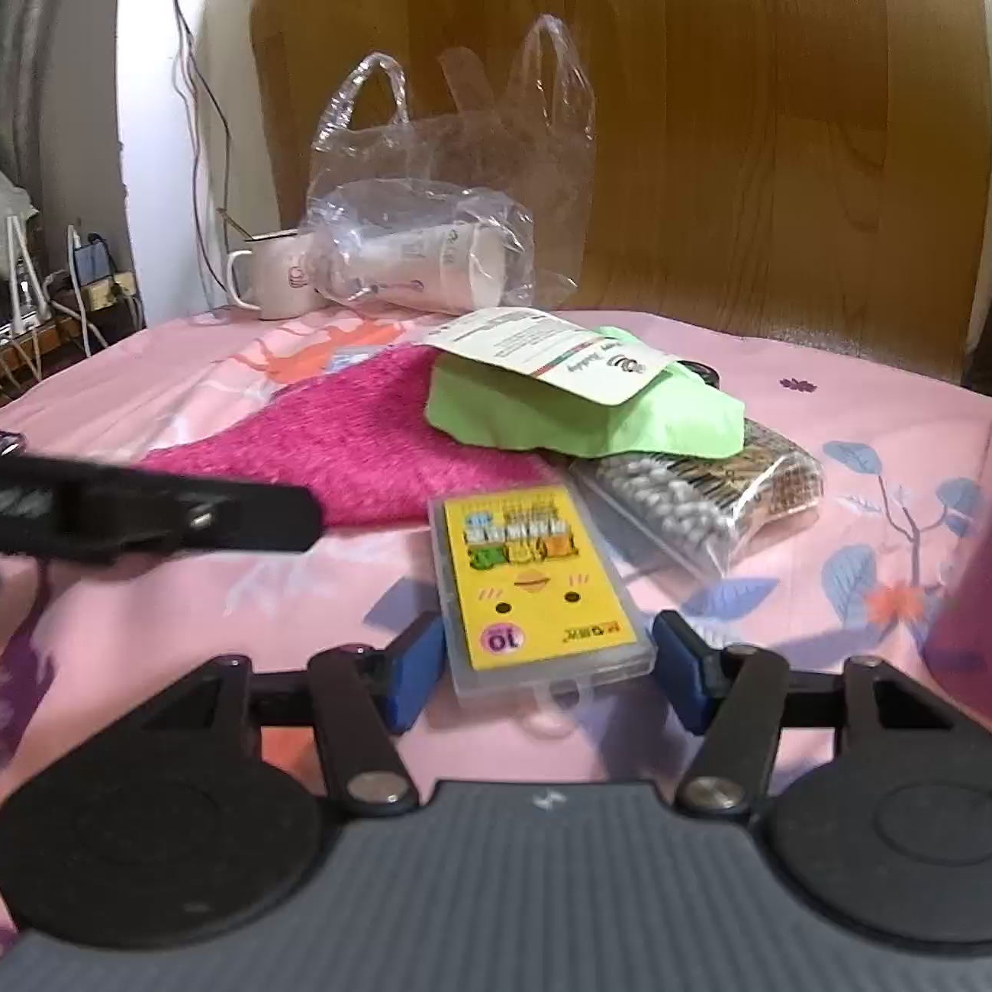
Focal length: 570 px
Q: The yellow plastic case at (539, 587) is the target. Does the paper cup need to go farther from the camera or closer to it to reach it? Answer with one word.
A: closer
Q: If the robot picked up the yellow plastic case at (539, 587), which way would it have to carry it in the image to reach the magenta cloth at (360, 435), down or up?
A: up
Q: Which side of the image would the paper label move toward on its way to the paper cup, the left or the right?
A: left
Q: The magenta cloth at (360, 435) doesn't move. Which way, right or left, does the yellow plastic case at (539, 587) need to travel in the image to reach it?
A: left
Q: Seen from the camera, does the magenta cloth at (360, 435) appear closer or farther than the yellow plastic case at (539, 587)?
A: farther
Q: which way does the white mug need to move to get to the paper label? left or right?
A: right
